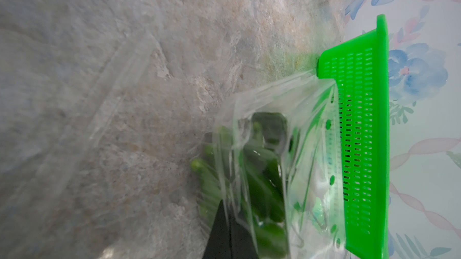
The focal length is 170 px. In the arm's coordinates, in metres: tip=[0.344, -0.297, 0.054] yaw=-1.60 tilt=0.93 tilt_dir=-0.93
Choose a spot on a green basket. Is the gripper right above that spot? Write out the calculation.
Green basket: at (355, 63)
Where the gripper would land: (189, 186)
Error right in the image ≈ 0.247 m
Error up in the image ≈ 0.124 m
Image right, in the arm's axes = (cos(yaw), sin(yaw)) = (cos(-1.60), sin(-1.60)) = (-0.029, -1.000)
Image up, in the arm's axes = (-sin(yaw), cos(yaw)) = (1.000, -0.029)
Move = error right × image right + error up × image up = 0.247 × (-0.029, -1.000) + 0.124 × (1.000, -0.029) = (0.117, -0.251) m
New position = tip + move = (0.344, -0.297) + (0.117, -0.251) = (0.461, -0.548) m
Distance to move = √(0.117² + (-0.251)²) = 0.277 m
Lined up (within 0.02 m)? 0.277 ≥ 0.02, so no
